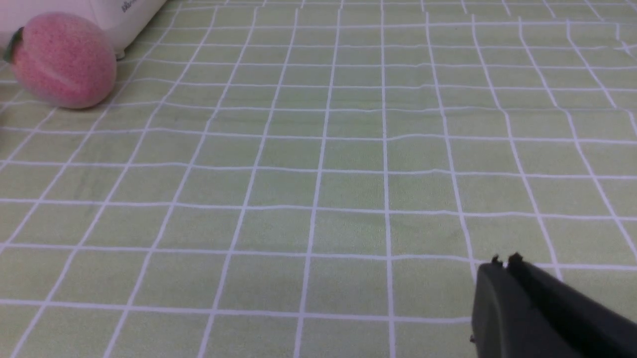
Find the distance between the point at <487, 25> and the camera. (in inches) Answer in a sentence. The point at <487, 25> appears at a camera distance of 19.4 inches.
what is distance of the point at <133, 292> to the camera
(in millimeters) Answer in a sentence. The point at <133, 292> has a depth from the camera of 258 millimeters.
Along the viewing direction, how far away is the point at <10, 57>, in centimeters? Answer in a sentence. The depth of the point at <10, 57> is 35.7 centimeters.
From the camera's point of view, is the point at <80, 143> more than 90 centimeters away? no
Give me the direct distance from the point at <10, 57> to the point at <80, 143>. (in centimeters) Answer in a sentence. Measured point to point, the point at <10, 57> and the point at <80, 143> are 8.6 centimeters apart.
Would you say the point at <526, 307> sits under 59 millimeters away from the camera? no
